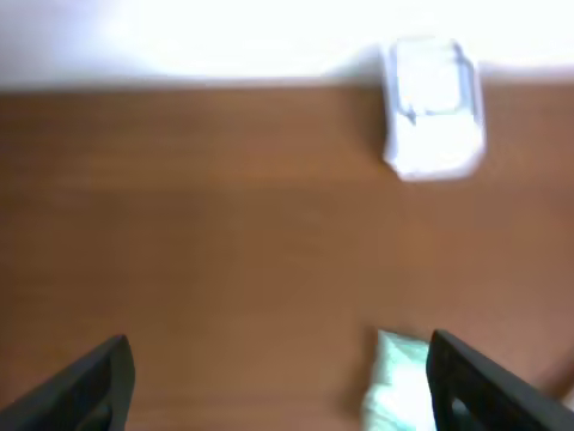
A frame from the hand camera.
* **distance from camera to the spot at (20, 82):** 0.525 m
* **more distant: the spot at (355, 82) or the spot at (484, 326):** the spot at (355, 82)
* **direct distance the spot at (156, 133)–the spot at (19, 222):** 0.197 m
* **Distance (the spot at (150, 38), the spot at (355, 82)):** 0.263 m
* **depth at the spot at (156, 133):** 0.504 m
